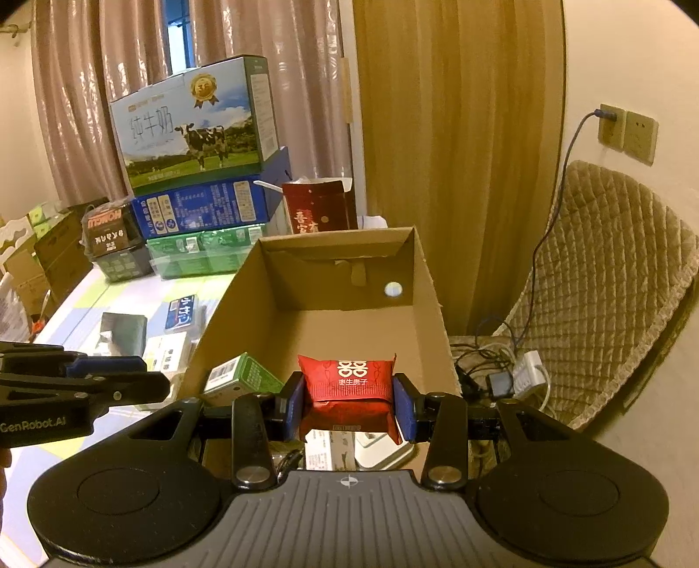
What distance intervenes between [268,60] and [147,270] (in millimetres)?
1143

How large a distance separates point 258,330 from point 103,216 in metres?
0.47

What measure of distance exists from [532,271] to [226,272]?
2.332 ft

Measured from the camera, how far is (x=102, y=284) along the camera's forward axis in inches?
25.02

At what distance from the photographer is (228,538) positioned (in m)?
0.04

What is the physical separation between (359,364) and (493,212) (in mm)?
751

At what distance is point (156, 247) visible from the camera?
0.57 meters

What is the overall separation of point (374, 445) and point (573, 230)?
24.22 inches

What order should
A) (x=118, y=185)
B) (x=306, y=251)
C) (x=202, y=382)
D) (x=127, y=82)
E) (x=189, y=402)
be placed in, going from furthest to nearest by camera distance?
(x=118, y=185)
(x=127, y=82)
(x=306, y=251)
(x=202, y=382)
(x=189, y=402)

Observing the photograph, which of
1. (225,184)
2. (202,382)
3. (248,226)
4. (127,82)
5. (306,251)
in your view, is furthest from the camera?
(127,82)

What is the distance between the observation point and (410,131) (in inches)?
24.67

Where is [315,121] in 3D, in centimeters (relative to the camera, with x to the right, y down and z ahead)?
(-14.8, -82.8, 132.7)

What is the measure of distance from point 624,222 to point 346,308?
52.5 cm

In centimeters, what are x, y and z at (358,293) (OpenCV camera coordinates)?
(1.5, -1.4, 47.2)

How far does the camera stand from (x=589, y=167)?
0.50 m

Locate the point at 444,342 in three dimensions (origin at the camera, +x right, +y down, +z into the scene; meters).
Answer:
(0.076, 0.031, 0.253)

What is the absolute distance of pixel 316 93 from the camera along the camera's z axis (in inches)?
49.22

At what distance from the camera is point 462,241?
799 millimetres

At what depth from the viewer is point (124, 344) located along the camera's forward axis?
41.8cm

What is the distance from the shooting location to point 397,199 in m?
0.72

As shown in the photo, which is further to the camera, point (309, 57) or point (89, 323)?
point (309, 57)

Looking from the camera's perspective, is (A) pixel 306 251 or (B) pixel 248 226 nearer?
(A) pixel 306 251
